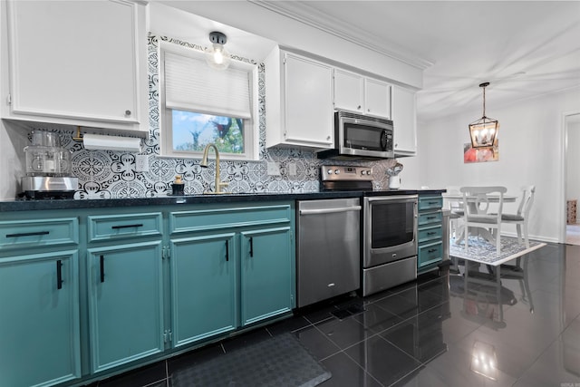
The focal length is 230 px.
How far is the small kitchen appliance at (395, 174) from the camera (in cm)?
317.8
